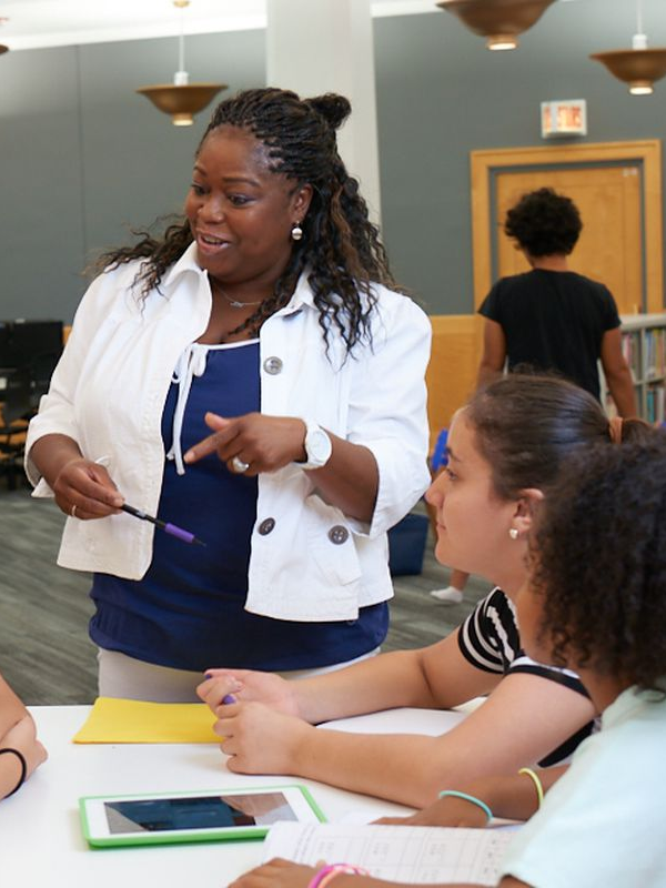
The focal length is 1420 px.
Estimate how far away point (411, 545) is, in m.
6.574
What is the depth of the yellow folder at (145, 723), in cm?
188.3
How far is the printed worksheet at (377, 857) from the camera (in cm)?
136.7
